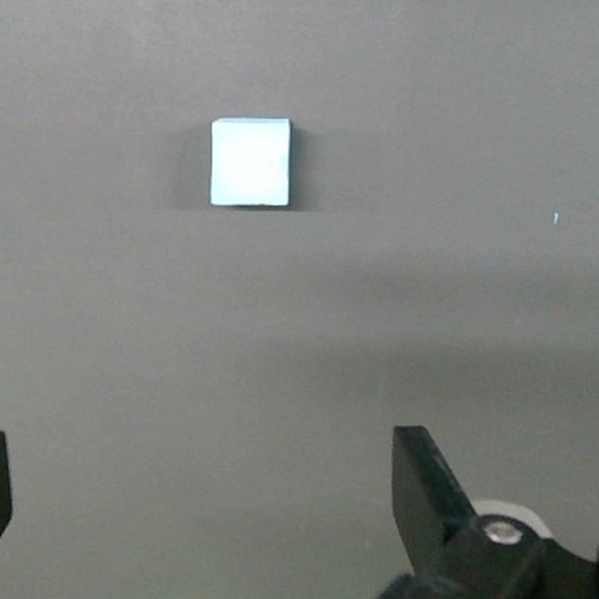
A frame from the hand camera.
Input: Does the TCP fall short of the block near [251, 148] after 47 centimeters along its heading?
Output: No
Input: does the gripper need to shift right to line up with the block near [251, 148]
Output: Yes
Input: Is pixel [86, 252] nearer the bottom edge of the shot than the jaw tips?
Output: No
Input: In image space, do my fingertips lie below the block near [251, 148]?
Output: Yes
